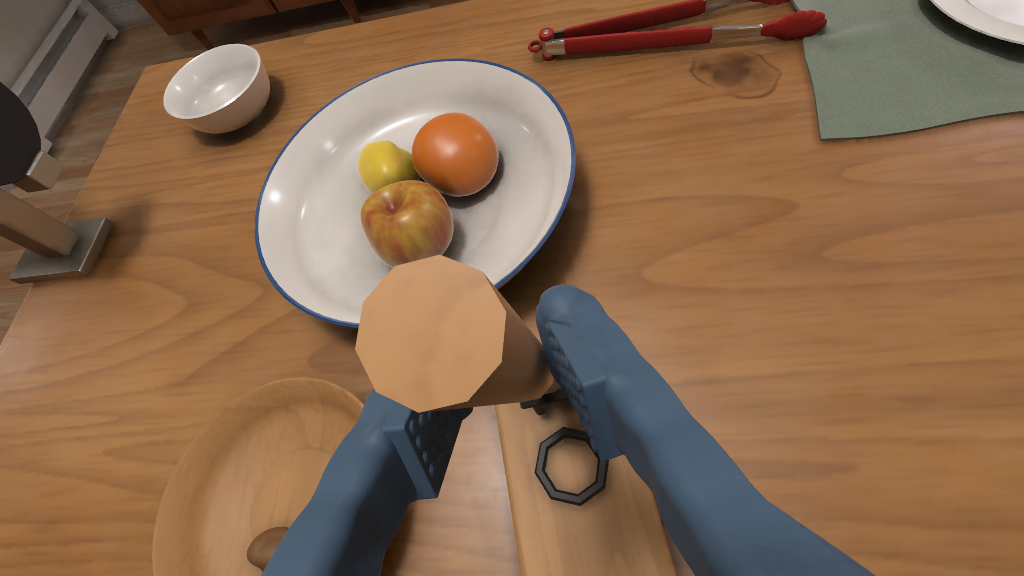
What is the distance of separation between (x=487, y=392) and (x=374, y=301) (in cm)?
2.1

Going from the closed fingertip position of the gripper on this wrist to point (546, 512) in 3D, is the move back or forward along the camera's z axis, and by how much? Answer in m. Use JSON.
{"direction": "forward", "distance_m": 0.164}

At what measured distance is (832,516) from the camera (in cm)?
28.6

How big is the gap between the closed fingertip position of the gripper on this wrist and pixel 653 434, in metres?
0.060

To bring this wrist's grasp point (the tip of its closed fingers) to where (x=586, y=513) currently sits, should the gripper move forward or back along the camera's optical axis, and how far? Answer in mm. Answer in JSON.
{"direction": "forward", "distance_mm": 160}

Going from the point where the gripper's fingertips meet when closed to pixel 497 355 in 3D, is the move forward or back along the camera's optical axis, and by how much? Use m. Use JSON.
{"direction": "back", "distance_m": 0.071}

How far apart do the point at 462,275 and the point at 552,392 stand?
18.5 centimetres

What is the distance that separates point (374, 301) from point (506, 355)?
2.0 cm

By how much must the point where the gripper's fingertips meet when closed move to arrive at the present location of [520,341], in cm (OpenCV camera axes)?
(0.4, -0.8, -5.4)

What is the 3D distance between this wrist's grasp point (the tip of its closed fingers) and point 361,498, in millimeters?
57

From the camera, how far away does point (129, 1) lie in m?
2.259

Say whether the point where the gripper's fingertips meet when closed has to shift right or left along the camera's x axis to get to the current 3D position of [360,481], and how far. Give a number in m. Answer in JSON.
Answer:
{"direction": "left", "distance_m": 0.026}

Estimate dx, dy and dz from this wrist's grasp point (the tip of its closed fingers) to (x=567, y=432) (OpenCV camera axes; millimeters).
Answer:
(39, 78, 178)

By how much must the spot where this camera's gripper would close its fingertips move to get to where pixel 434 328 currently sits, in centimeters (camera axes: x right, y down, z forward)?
(-0.9, -1.1, -6.9)

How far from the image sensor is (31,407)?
0.442m

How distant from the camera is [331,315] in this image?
1.171 ft

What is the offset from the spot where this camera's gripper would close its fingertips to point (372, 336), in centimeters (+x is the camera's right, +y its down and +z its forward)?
(-1.7, -1.0, -6.8)

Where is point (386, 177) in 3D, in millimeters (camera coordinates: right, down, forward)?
(-109, -96, 414)

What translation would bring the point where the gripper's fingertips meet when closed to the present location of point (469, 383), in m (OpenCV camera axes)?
(-0.003, -0.004, -0.071)

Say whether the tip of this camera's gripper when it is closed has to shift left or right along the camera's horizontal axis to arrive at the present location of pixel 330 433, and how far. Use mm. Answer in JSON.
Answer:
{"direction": "left", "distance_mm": 135}
